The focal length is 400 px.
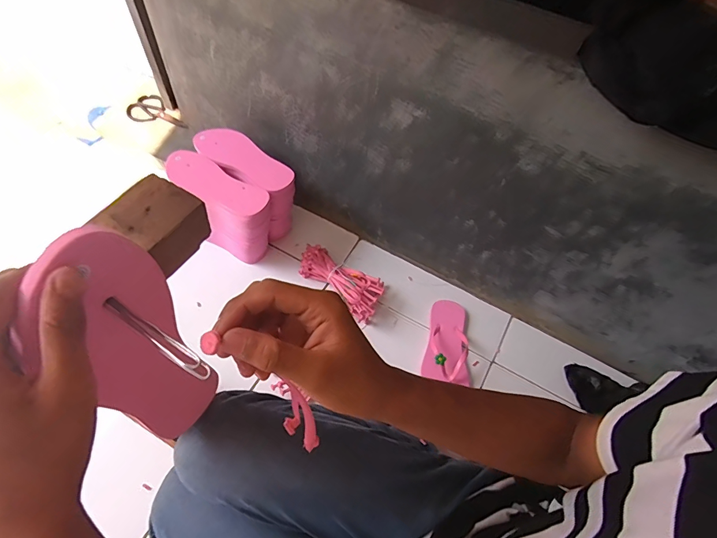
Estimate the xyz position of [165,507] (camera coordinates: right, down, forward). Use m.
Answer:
(-0.229, 0.283, 0.452)

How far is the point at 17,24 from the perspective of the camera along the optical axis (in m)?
1.530

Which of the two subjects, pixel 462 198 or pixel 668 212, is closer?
pixel 668 212

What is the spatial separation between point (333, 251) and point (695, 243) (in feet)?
2.100

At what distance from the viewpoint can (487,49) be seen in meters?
0.541

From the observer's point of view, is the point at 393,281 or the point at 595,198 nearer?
the point at 595,198

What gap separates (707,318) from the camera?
647 mm

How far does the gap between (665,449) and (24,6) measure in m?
2.269

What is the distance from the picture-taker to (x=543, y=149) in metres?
0.593

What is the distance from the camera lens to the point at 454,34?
0.552 metres

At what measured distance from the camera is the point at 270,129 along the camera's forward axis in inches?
34.29

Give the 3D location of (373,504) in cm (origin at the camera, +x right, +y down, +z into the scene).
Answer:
(1.5, 24.6, 40.7)

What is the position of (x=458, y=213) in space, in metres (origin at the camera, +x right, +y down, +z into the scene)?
(0.190, -0.106, 0.770)

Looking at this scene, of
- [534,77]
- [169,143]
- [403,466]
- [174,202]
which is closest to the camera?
[174,202]

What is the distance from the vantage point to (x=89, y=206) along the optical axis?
101.0cm

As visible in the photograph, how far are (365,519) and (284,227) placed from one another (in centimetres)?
64.3

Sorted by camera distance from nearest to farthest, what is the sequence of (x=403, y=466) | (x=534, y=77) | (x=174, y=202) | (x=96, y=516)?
(x=174, y=202) < (x=403, y=466) < (x=534, y=77) < (x=96, y=516)

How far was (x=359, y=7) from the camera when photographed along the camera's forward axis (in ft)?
1.953

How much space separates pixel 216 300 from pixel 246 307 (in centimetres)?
67.1

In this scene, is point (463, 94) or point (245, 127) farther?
point (245, 127)

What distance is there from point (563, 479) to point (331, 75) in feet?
2.208

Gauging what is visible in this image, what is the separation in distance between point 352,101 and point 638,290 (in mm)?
589

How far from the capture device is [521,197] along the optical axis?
67.0 cm
